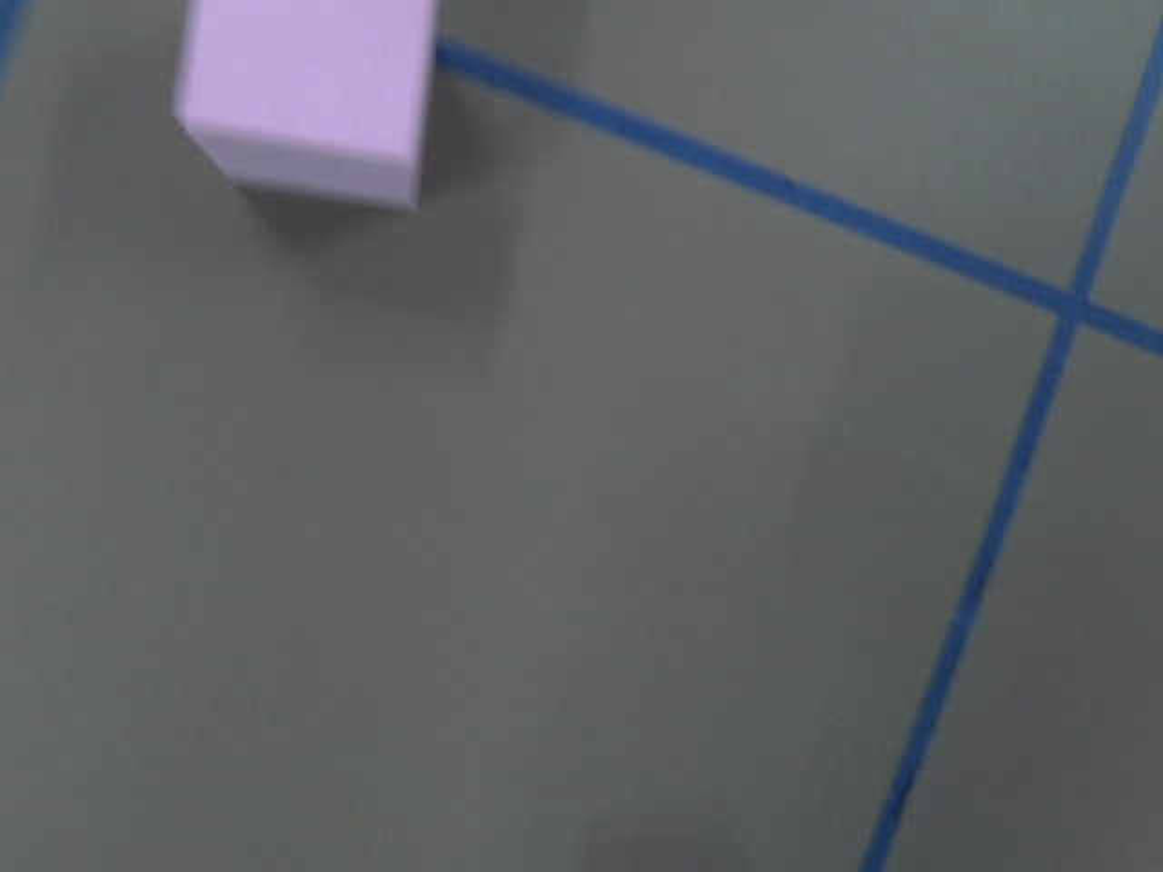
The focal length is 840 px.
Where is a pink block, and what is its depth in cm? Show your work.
Position in the image: (300, 95)
Endpoints: (179, 78), (426, 104)
Span in the image = √((426 - 179)² + (104 - 78)²) = 248 px
Real span ≈ 6.4 cm
Distance from the camera = focal length × real span / span in the image = 840 × 6.4 / 248 = 21.7 cm
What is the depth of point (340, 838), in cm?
30.3
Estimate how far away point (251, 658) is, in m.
0.29
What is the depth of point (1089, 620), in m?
0.36
